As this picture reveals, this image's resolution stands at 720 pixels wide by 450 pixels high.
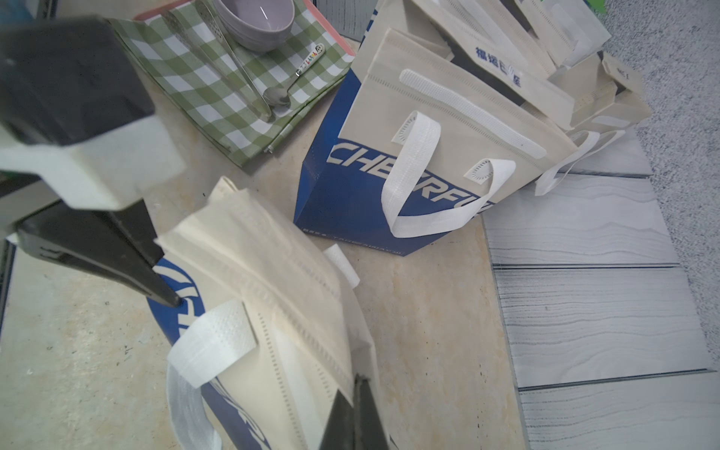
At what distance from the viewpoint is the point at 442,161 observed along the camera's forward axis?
23.1 centimetres

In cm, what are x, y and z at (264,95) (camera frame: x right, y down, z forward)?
(-13.5, -19.9, 37.4)

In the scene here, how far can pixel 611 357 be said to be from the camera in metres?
0.370

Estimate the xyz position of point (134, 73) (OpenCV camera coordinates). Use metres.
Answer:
(-0.068, -0.047, 0.077)

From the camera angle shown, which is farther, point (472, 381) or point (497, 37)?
point (472, 381)

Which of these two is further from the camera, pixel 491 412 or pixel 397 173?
pixel 491 412

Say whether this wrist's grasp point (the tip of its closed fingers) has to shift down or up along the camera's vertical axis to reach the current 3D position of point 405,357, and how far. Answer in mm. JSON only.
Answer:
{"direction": "down", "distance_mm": 123}

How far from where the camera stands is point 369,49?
6.80 inches

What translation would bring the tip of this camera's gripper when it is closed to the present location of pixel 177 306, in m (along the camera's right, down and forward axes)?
(-0.118, -0.010, 0.071)

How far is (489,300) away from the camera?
495mm

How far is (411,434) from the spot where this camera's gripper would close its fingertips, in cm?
36.5

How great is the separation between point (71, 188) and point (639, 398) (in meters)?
0.592

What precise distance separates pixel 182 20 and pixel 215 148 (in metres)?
0.175

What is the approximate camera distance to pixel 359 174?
251 millimetres

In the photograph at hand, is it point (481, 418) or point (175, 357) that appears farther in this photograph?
point (481, 418)

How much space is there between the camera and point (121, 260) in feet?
0.445

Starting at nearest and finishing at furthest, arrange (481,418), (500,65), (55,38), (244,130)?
(55,38) → (500,65) → (244,130) → (481,418)

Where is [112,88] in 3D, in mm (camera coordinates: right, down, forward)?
(-70, -41, 73)

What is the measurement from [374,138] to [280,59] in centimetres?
30.3

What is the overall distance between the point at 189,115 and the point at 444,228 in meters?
0.348

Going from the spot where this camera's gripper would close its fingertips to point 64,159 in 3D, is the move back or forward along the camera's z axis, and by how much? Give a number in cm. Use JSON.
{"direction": "back", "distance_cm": 2.4}

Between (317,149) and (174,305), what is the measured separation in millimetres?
198

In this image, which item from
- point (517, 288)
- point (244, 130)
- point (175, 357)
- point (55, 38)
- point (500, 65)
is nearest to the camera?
point (55, 38)

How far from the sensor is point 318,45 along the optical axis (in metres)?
0.436

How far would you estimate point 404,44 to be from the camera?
15.7 centimetres

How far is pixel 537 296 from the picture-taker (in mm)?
452

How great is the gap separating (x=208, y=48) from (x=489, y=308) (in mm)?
619
